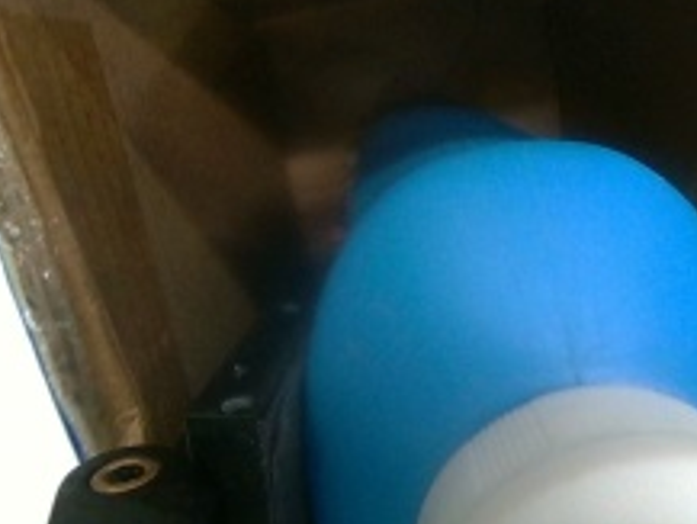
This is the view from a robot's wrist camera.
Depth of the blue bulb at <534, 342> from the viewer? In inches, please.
2.6 in
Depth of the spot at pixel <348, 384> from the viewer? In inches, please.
3.0 in
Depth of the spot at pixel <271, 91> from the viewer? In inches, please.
8.9 in
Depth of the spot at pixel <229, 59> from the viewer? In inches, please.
7.0 in
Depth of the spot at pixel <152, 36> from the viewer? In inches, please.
4.7 in
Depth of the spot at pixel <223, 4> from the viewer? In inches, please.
7.1 in
